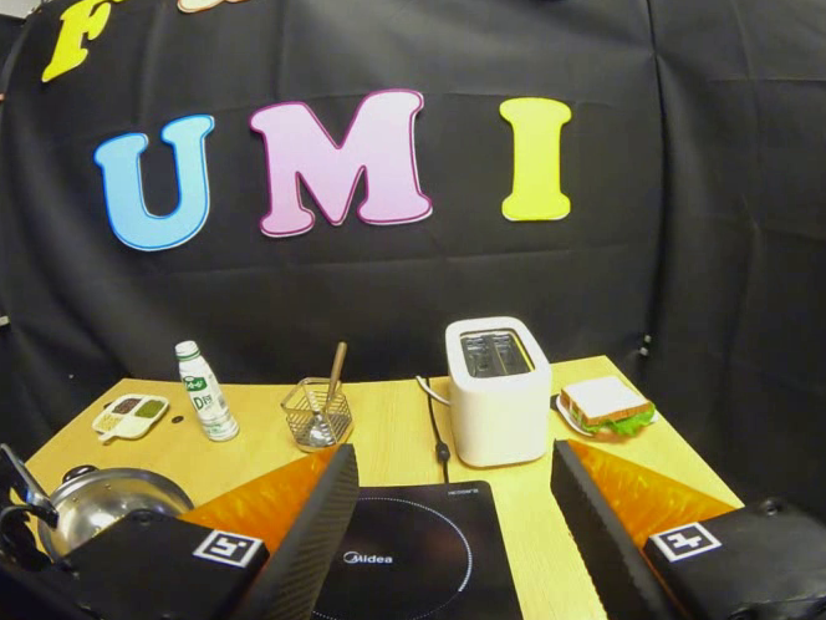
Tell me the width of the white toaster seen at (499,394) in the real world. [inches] Roughly 5.0 in.
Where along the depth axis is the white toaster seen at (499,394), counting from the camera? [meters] The white toaster seen at (499,394) sits about 0.456 m away.
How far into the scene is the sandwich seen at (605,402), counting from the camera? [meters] It's 0.545 m away.
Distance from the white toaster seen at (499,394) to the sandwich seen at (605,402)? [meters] Just about 0.206 m.
